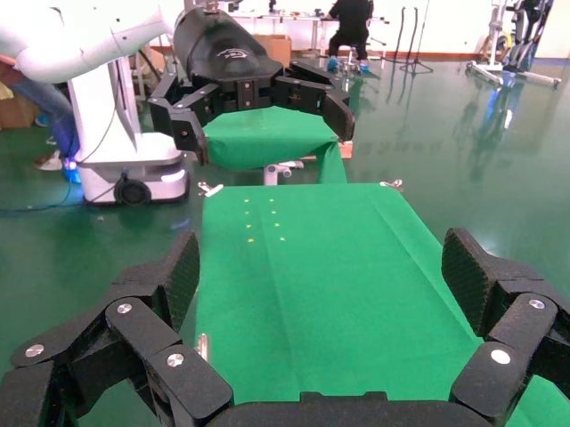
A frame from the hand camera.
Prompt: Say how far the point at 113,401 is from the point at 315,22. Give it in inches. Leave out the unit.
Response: 174.2

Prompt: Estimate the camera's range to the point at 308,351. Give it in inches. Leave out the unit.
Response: 26.1

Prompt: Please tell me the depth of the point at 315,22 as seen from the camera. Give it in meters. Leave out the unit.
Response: 4.471

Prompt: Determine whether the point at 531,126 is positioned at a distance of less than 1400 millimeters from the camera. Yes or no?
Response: No.

